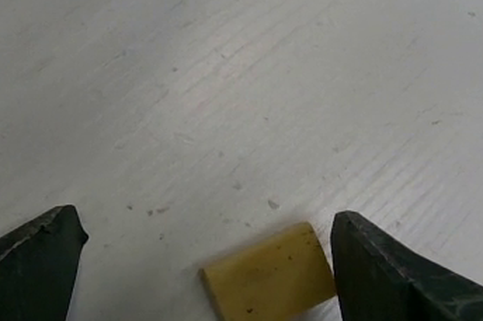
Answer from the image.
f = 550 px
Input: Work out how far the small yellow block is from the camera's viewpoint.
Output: 147mm.
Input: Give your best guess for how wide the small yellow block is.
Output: 21mm.
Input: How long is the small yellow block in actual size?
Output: 32mm.
